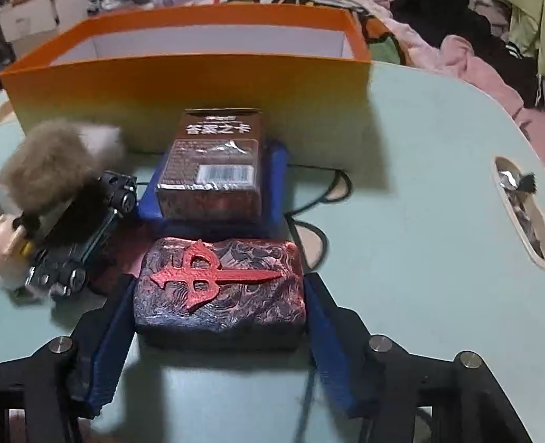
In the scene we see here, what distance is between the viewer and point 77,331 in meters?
0.08

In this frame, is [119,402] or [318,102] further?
[318,102]

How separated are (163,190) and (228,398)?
83 millimetres

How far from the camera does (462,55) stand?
2.021 ft

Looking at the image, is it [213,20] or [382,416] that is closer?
[382,416]

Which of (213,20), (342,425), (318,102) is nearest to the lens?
(342,425)

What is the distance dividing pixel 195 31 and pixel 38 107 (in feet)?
0.49

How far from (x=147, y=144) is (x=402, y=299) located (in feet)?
0.55

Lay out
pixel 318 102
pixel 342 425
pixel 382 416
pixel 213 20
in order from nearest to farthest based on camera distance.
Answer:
pixel 382 416 → pixel 342 425 → pixel 318 102 → pixel 213 20

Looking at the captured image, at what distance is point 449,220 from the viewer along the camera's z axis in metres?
0.16

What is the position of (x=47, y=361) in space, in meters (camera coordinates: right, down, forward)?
(-0.054, 0.037, 0.062)

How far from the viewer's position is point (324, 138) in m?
0.17

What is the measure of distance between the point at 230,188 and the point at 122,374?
85mm

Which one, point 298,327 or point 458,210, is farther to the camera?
point 458,210

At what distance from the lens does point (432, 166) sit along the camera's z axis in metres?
0.19

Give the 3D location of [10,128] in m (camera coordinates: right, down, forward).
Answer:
(-0.242, -0.084, 0.223)

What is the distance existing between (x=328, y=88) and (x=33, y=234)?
0.15m

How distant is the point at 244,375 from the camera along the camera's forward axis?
0.11m

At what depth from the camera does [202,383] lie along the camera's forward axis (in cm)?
10.9

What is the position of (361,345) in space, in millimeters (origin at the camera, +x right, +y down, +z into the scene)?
(25, 34, 83)

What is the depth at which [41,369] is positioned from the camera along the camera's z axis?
5.9 cm

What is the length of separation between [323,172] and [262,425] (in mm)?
136

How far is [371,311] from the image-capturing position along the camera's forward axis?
13.1cm
